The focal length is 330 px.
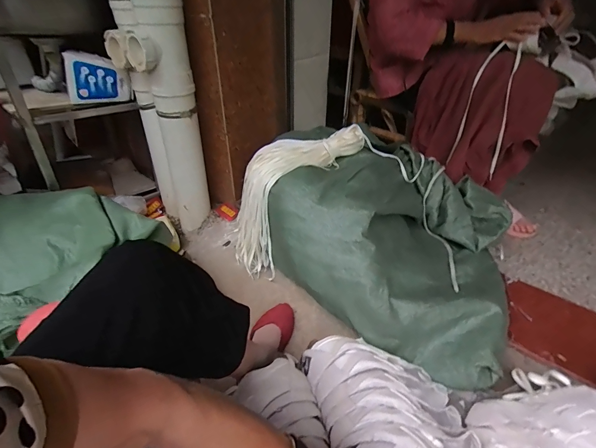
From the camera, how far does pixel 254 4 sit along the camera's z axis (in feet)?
3.262

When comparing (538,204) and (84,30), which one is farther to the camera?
(538,204)

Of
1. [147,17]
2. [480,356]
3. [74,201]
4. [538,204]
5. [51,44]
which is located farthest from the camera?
[538,204]

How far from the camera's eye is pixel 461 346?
25.40 inches

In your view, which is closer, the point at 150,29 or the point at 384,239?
the point at 384,239

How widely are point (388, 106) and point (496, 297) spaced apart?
77.3 centimetres

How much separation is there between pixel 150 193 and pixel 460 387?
43.72 inches

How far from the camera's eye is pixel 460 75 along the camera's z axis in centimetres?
94.3

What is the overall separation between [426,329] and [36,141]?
44.31 inches

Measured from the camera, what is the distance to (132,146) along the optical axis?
1245mm

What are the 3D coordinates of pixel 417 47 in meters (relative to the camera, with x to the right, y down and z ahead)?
(0.350, -0.516, 0.971)

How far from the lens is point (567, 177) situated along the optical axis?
122.0cm

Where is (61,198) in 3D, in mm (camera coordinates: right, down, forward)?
(-597, -64, 836)

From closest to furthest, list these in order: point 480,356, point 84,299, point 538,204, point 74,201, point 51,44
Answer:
point 84,299 → point 480,356 → point 74,201 → point 51,44 → point 538,204

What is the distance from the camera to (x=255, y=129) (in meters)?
1.051

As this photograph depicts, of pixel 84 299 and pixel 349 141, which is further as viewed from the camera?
pixel 349 141

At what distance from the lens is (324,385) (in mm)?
581

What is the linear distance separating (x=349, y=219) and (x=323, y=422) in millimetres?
360

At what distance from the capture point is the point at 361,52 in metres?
1.260

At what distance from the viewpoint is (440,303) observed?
0.671 m

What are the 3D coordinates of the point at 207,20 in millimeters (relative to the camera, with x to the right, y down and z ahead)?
(-227, -513, 836)

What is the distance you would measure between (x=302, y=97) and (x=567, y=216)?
992mm

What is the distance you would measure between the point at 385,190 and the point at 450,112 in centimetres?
40.9
